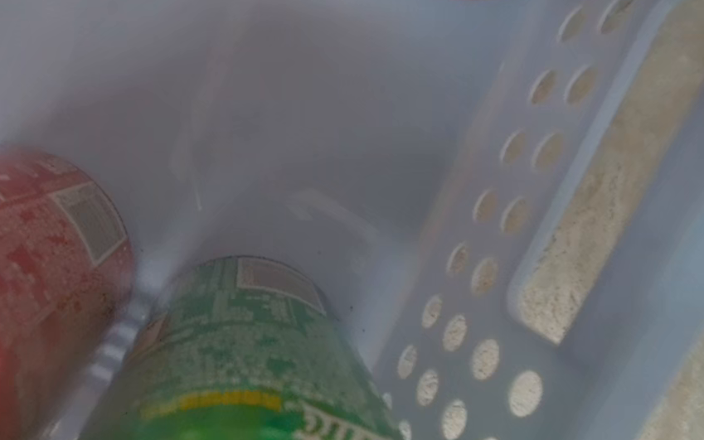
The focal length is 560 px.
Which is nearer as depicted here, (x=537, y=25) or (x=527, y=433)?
(x=527, y=433)

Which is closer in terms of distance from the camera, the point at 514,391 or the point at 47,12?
the point at 514,391

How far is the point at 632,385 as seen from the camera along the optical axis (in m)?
0.105

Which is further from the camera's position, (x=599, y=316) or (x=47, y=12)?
(x=47, y=12)

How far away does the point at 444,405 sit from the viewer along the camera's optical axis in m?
0.139

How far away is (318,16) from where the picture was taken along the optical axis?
0.163 metres

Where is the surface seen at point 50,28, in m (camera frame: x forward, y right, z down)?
(0.148, -0.086, -0.051)

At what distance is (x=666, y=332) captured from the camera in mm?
105

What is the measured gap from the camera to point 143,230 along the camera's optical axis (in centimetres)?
16.1

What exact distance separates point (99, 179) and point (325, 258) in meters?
0.073

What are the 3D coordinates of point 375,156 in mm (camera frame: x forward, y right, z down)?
(172, 5, -17)

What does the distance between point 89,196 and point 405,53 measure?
0.097 meters

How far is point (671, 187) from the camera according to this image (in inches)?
4.28

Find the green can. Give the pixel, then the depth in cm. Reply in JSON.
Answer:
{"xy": [238, 435], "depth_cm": 7.0}

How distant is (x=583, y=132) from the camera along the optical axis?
0.442ft

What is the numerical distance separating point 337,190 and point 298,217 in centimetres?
1.4

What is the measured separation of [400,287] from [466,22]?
0.074m

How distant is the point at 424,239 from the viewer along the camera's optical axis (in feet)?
0.586
